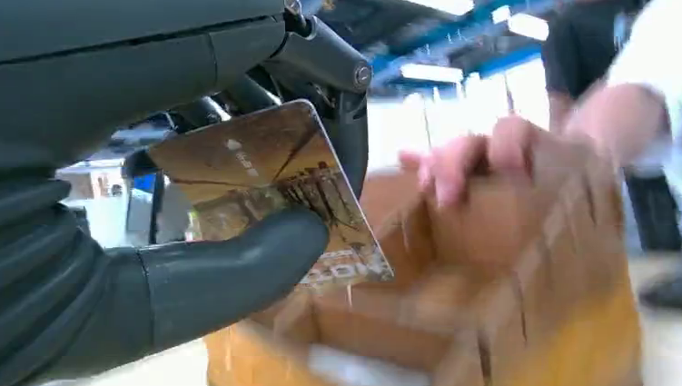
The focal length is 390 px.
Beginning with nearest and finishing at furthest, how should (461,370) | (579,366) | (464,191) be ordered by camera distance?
(461,370) → (579,366) → (464,191)

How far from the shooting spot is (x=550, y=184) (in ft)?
0.66

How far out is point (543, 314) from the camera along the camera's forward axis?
0.485 feet

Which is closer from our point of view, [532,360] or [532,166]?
[532,360]

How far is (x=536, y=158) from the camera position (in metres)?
0.20

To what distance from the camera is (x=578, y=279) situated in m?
0.17

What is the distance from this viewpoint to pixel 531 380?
0.465 ft

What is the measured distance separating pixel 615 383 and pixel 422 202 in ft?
0.46

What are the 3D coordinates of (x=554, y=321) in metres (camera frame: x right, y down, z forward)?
(0.086, 0.052, 0.153)

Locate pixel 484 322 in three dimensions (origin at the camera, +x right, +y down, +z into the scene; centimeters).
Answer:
(4.7, 4.3, 12.6)

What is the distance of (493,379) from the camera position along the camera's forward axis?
0.13 meters

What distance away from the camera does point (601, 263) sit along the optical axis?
18.0 centimetres

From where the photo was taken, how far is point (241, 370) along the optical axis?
0.684ft

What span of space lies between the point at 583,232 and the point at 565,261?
0.067 ft

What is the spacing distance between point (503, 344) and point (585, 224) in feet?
0.25

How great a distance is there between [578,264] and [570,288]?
0.01 m

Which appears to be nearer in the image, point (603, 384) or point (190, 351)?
point (603, 384)

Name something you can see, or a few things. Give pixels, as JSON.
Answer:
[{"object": "thin brown printed card", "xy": [270, 192]}]
